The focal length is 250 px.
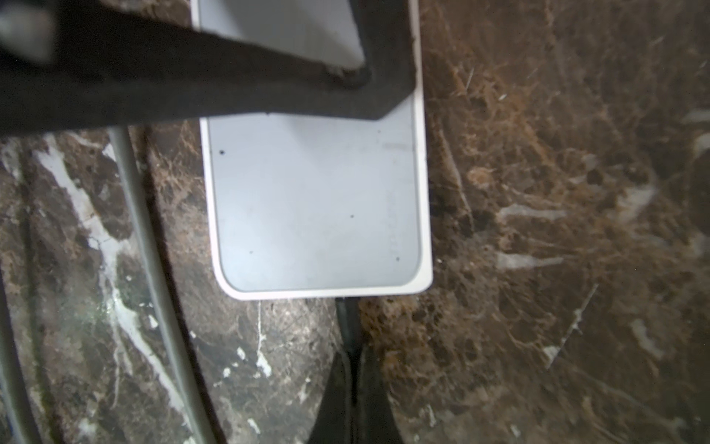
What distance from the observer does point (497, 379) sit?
95mm

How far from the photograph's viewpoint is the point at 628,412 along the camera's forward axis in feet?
0.298

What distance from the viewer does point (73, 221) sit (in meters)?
0.111

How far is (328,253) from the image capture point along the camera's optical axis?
0.253ft

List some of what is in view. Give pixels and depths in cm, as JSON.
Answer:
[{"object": "white rounded-corner switch box", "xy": [314, 204], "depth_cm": 7.7}, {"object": "thin black plug", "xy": [346, 321], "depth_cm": 9.3}]

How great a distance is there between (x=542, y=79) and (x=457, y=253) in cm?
6.6

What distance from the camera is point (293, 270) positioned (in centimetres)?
7.9

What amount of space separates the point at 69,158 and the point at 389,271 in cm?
14.6

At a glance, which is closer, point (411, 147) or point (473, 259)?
point (411, 147)

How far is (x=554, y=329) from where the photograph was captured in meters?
0.092

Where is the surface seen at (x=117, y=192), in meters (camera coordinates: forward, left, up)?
(0.108, 0.103, 0.011)

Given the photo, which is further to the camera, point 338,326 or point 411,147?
point 338,326

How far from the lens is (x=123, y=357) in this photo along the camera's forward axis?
0.111 meters

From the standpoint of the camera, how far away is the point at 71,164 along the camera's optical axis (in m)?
0.109

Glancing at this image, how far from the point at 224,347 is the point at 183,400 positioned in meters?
0.028

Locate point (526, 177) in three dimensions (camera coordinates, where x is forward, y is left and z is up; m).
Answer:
(0.091, -0.063, 0.015)

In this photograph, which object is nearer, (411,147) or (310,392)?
(411,147)

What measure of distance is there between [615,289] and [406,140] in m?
0.092
